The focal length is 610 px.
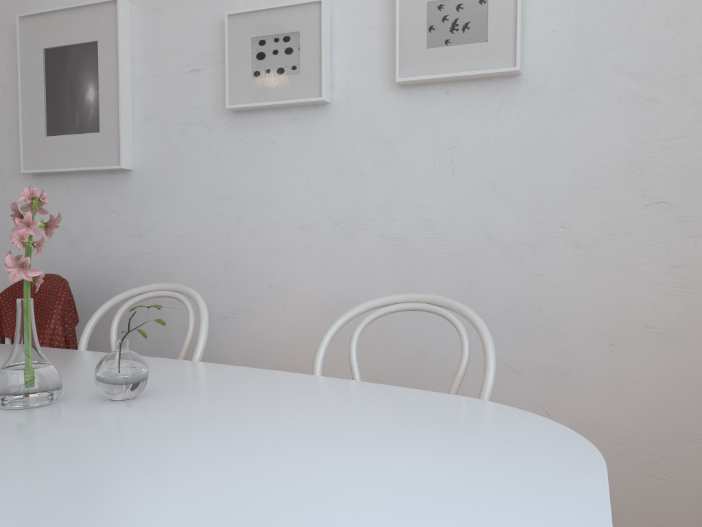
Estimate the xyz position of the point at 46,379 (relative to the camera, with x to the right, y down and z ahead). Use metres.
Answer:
(-0.48, 0.17, 0.95)

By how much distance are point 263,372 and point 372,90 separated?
0.85 m

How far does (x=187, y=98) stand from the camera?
6.09 ft

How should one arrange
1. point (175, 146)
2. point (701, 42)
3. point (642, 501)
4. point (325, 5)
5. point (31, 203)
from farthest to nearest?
point (175, 146), point (325, 5), point (642, 501), point (701, 42), point (31, 203)

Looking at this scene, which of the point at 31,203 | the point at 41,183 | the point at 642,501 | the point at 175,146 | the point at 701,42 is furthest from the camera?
the point at 41,183

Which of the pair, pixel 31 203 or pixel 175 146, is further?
pixel 175 146

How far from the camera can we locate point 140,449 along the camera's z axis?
2.49 feet

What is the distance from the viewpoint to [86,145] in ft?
6.39

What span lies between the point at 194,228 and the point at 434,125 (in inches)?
31.4

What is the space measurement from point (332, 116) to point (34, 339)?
1.01 metres

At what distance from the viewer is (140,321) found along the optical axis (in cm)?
197

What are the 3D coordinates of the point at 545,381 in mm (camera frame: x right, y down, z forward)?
(486, 269, 1522)

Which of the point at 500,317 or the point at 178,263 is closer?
the point at 500,317

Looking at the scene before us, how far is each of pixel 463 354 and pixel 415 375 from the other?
49 cm

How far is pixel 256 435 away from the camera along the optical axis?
32.1 inches

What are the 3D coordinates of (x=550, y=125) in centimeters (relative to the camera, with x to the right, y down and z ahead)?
(49, -36, 149)

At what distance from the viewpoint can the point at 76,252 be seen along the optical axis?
2046 mm

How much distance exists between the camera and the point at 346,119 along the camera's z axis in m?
1.68

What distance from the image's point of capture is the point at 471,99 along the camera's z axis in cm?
155

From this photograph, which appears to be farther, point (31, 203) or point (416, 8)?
point (416, 8)

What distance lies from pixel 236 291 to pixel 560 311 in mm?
922

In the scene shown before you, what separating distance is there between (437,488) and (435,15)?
1250 millimetres

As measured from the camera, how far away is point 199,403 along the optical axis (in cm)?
97
